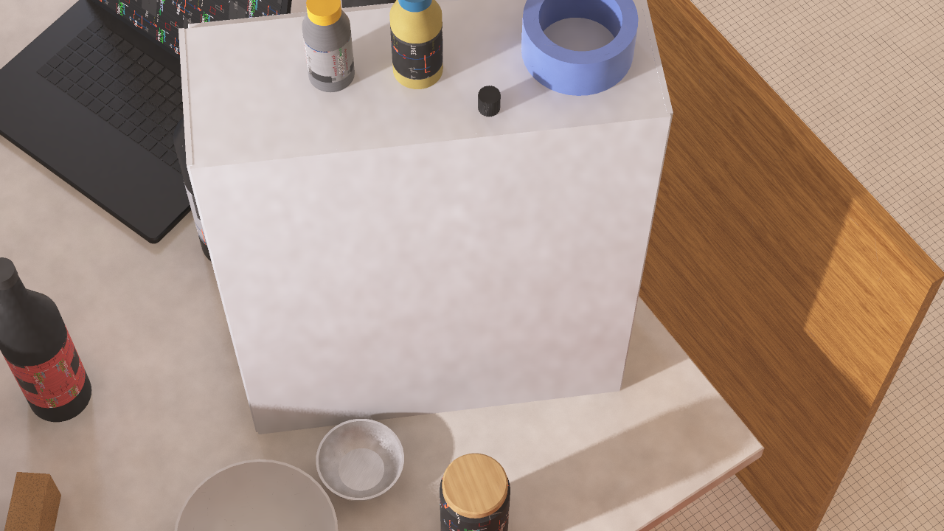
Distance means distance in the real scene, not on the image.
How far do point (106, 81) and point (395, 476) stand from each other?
696 mm

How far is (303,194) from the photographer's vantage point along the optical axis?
155.7 centimetres

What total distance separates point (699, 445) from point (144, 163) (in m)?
0.796

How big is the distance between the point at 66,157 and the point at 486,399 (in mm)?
646

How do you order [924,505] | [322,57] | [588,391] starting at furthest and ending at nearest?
[924,505] > [588,391] > [322,57]

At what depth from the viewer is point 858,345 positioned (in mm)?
2058

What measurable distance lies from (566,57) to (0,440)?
2.957 feet

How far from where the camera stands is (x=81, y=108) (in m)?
2.217

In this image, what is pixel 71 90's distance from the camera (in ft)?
7.317

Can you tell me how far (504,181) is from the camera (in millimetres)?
1584

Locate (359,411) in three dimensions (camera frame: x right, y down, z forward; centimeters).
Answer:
(-13.3, 17.2, 197.9)

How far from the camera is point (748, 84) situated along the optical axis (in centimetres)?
196.7

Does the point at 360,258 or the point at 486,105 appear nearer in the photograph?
the point at 486,105

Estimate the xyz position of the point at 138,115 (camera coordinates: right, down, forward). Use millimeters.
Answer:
(-440, -198, 2210)

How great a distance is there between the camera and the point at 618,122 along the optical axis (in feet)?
5.001

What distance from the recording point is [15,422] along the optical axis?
2.004m

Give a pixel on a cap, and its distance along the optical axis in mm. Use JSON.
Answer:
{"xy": [489, 101], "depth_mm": 1510}

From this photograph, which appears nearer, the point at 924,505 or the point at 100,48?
the point at 100,48
